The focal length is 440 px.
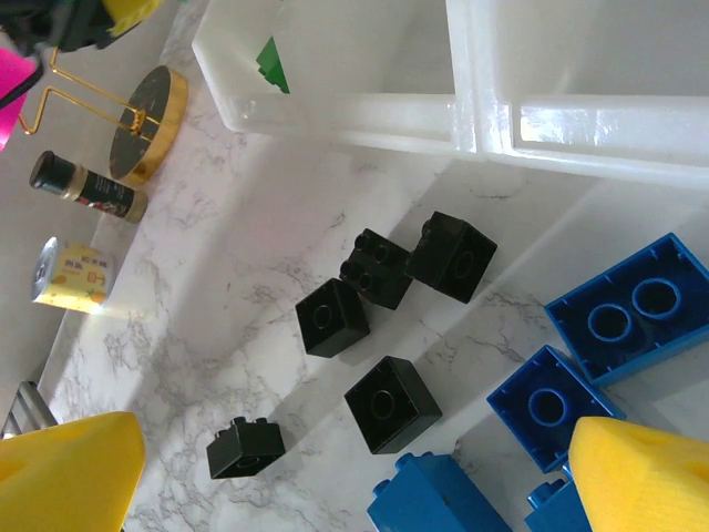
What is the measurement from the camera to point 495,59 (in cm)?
16.1

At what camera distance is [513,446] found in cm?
17.7

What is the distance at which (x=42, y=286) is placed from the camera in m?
0.46

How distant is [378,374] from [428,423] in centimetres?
3.1

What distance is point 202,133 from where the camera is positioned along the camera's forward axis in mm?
454

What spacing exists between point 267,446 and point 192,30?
21.36 inches

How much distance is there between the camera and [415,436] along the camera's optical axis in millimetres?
198

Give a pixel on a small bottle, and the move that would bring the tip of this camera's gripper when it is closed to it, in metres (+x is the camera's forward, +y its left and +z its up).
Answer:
(83, 186), offset (0.359, 0.283, 0.123)

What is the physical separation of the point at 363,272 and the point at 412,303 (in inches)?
1.19

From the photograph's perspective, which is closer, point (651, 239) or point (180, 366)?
point (651, 239)

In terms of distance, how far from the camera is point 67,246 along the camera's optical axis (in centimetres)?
47.8

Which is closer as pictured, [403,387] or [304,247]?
[403,387]

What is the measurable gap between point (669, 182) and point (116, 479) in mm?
177

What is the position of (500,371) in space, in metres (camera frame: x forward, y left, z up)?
(0.189, -0.063, -0.044)

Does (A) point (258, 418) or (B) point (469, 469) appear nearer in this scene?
(B) point (469, 469)

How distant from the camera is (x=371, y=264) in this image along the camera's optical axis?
0.749ft

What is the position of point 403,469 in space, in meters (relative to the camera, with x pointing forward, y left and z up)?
(0.172, -0.020, -0.079)

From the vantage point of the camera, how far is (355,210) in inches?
10.83

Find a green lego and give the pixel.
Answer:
[271,61]

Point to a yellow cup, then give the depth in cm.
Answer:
[70, 278], 46.7 cm
